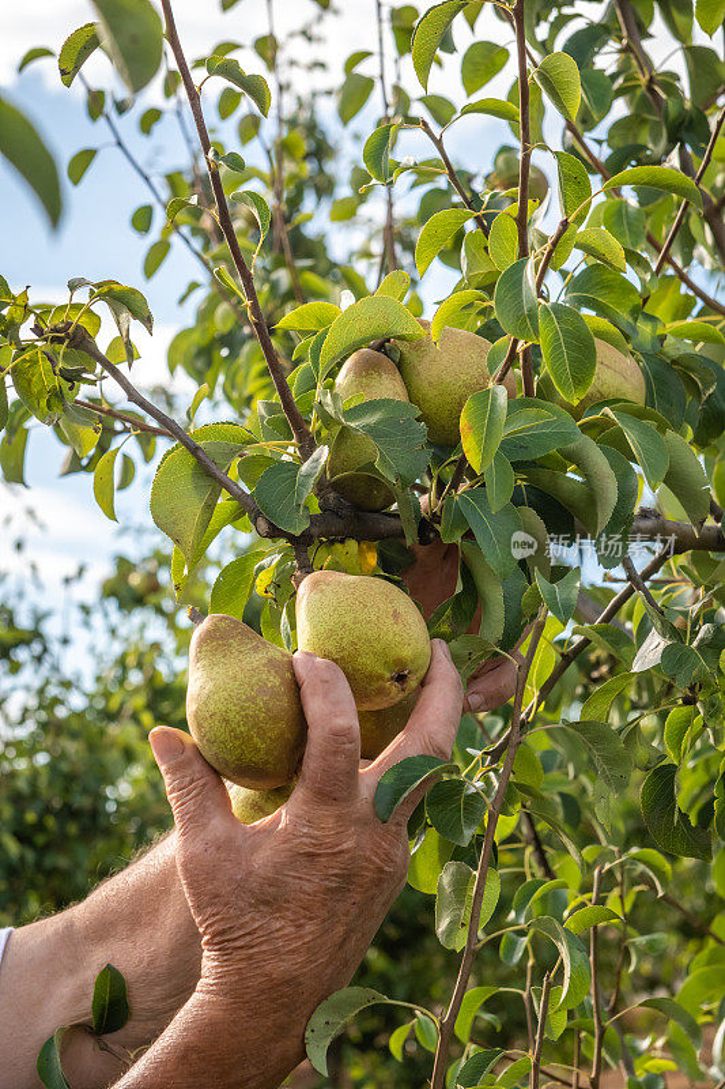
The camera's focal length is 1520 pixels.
Determine the physical width of the pear at (x=244, y=704). Roughly is fine. Approximately 2 inches
Tell me the actual length of the pear at (x=244, y=704). Roughly is fine. Approximately 3 inches
